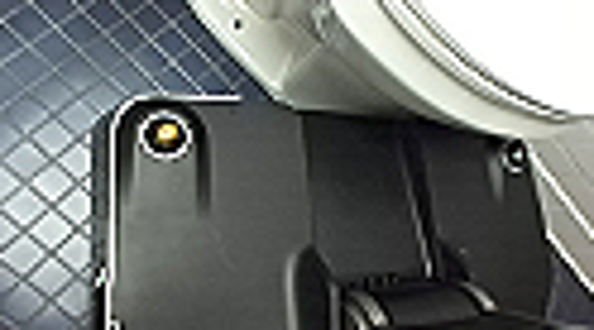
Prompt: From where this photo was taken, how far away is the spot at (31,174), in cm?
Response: 67.8

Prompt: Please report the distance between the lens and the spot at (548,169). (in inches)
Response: 37.7

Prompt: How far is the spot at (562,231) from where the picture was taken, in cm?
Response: 106.0

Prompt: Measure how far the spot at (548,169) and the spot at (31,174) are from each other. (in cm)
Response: 102.5

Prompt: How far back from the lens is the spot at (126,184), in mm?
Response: 453

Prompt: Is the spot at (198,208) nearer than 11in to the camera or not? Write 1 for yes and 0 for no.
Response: 0

